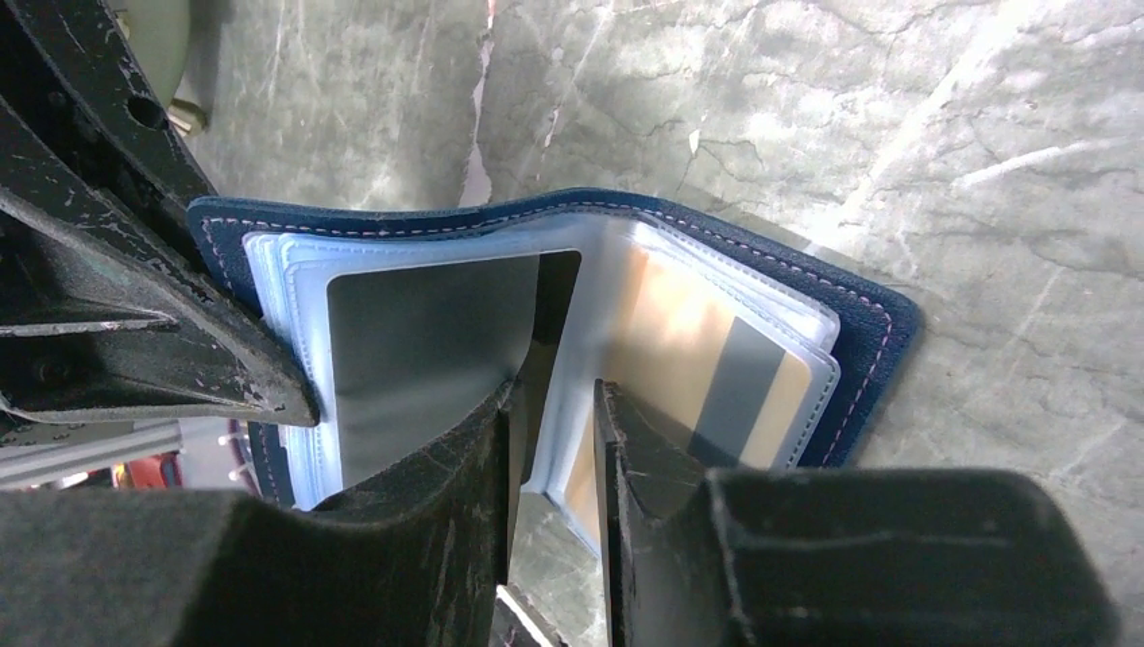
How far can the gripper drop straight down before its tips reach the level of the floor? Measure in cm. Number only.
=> 1.8
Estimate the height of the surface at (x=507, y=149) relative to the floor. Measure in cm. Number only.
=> 0.0
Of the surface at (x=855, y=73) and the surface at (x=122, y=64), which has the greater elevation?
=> surface at (x=122, y=64)
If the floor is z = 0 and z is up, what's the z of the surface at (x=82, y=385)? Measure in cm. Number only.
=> 10.6
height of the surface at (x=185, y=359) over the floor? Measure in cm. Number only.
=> 8.9
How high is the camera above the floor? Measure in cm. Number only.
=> 11.4
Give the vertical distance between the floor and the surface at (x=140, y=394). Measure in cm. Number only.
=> 9.6
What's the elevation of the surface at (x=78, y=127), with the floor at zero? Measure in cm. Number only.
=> 10.0
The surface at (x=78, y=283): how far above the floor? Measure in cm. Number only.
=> 10.4
